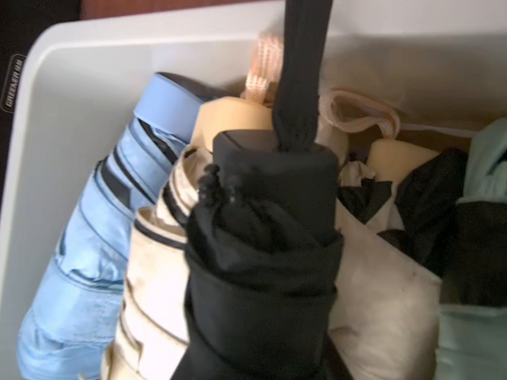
Compared with the jaws, the beige umbrella at x=153, y=286 is off to the left.
In this image, the depth of the beige umbrella at x=153, y=286 is roughly 13.2 centimetres.
